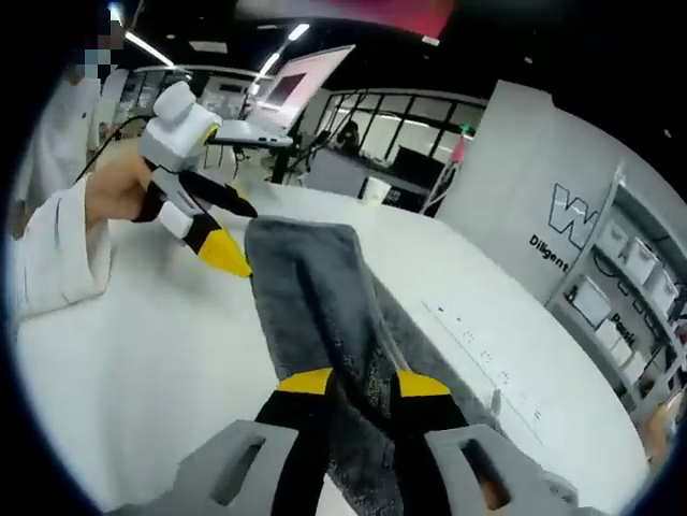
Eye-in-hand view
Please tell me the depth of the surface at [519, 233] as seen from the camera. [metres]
The surface at [519, 233] sits about 1.964 meters away.
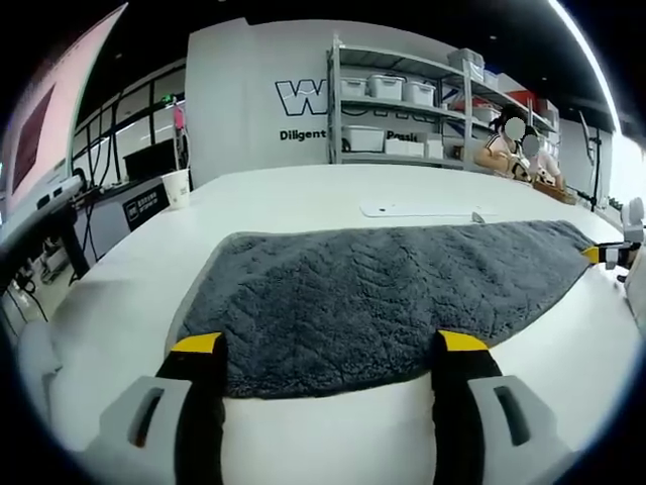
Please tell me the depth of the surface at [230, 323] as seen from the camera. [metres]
The surface at [230, 323] sits about 0.118 meters away.
